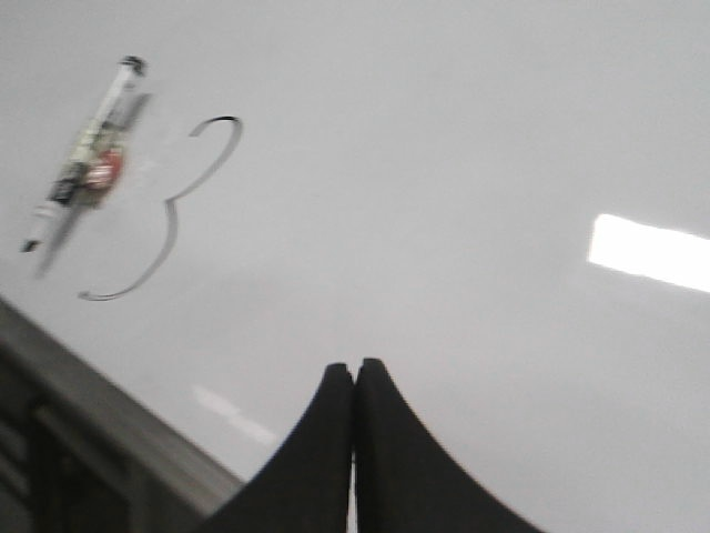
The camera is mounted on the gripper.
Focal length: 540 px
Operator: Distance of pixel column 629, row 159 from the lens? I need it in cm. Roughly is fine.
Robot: 22 centimeters.
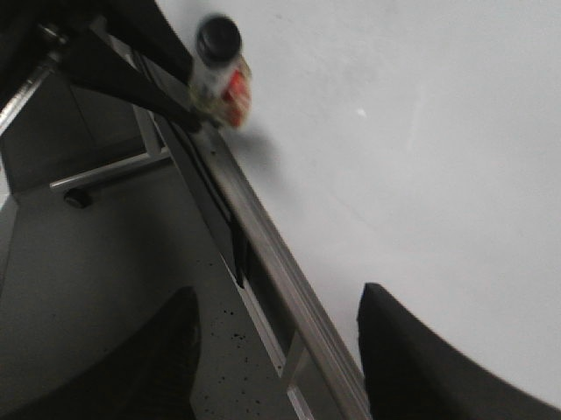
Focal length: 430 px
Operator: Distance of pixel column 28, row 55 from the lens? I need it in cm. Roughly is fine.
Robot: 18 centimeters.
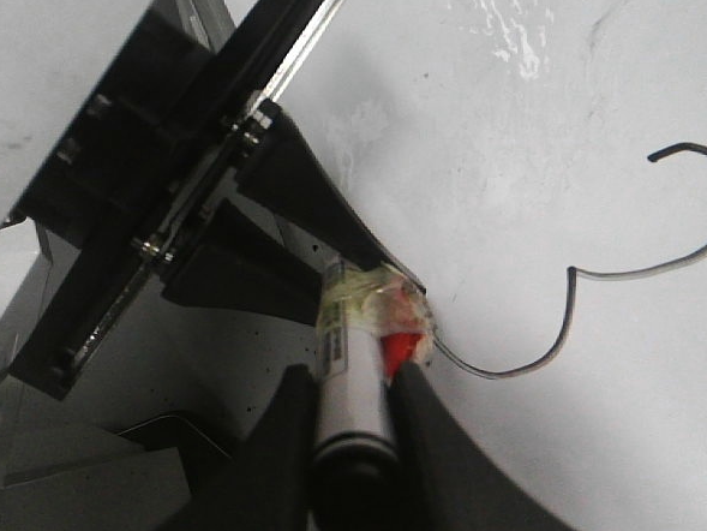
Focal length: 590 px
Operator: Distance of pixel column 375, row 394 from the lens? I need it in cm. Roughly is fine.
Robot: 10 centimeters.
